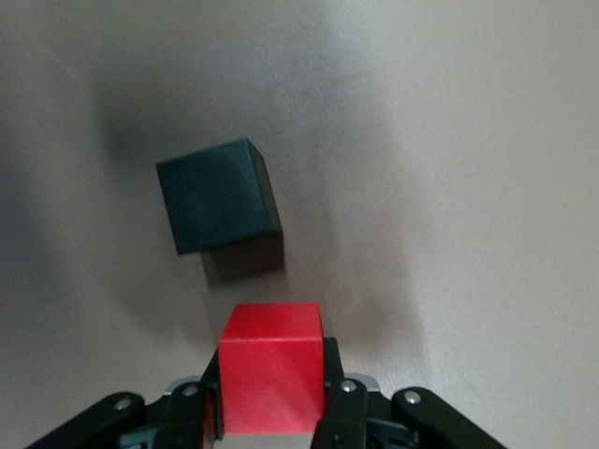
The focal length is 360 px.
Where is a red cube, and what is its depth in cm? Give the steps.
Pixel: (271, 362)
Edges: (220, 368), (323, 368)
Size in pixels = 323 - 220 = 103 px
Real size: about 3.4 cm
Depth = focal length * real size / size in pixels = 360 * 3.4 / 103 = 11.9 cm
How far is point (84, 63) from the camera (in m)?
0.171
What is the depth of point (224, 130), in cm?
16.4
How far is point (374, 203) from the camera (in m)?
0.159
